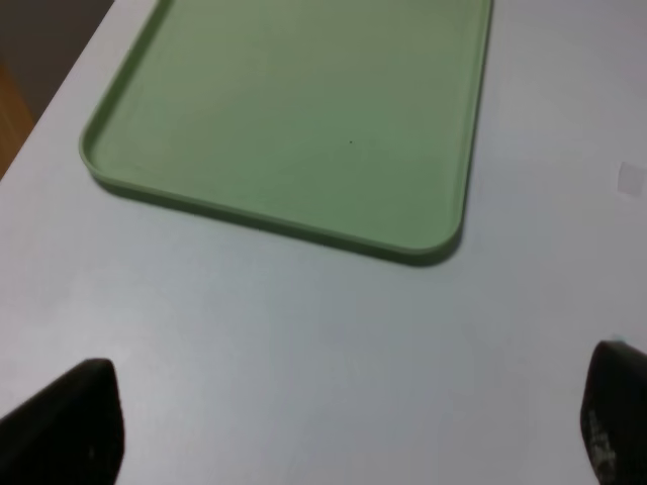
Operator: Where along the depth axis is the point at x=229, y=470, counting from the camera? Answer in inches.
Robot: 12.8 inches
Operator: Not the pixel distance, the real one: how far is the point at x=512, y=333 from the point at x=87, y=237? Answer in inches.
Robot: 10.7 inches
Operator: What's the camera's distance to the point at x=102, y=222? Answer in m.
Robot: 0.398 meters
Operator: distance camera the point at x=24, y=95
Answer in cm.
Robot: 99.8 centimeters
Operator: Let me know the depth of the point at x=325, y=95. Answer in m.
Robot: 0.469 meters
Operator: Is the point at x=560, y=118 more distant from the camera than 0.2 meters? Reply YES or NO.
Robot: YES
